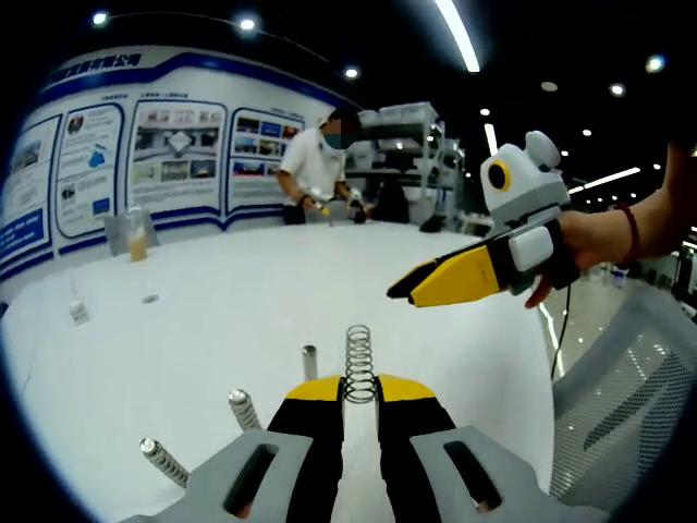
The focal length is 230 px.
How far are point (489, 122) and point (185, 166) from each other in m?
4.850

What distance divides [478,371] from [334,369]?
169 millimetres

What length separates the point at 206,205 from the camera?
1.790 meters

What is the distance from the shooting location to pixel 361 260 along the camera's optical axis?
65.5cm

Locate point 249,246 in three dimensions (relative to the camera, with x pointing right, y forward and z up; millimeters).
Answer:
(-364, 750, 70)

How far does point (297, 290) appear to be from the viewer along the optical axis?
0.427 metres

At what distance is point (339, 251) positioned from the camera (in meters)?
0.754

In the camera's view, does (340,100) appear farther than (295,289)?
Yes

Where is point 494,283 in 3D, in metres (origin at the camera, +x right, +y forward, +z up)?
(0.084, 0.120, -0.010)

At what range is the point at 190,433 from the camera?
0.385 feet

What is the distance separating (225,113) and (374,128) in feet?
5.259

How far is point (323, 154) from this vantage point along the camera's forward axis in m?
1.382

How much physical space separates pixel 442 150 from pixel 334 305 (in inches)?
122.78

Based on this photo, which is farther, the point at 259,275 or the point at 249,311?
the point at 259,275

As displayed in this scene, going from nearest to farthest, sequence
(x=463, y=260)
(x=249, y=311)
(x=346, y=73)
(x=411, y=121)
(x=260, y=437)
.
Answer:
(x=260, y=437) → (x=463, y=260) → (x=249, y=311) → (x=411, y=121) → (x=346, y=73)

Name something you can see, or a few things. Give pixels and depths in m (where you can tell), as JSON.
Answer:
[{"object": "held spring", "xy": [358, 359]}, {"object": "bare pin", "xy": [309, 361], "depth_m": 0.173}]

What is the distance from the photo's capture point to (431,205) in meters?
2.290

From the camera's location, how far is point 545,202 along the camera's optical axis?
0.126 meters
